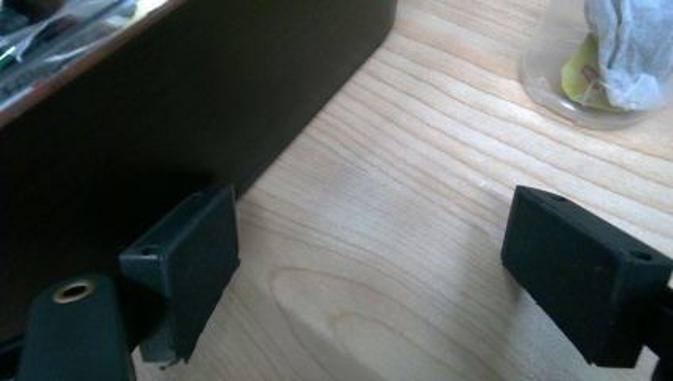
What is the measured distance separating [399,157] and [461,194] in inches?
0.92

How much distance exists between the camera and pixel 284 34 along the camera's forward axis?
0.283 ft

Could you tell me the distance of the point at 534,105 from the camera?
128mm

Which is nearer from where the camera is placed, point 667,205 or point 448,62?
point 667,205

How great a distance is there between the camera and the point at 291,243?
0.10 meters

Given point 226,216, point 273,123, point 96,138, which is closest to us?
point 96,138

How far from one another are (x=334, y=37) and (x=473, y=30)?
7.5 cm

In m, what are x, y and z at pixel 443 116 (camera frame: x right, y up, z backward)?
(0.039, 0.027, -0.125)

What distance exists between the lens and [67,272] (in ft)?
0.21

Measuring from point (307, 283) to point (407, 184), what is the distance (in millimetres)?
45

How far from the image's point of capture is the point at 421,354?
0.09 m

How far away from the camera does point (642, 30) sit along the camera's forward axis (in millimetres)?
108

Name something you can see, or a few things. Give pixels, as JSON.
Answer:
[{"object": "clear plastic cup", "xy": [592, 81]}]

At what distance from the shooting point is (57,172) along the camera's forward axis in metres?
0.05

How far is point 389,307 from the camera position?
0.09m

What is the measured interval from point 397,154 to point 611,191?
70 mm

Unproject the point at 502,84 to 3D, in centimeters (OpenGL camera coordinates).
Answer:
(6.4, 4.1, -13.3)

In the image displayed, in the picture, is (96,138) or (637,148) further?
(637,148)
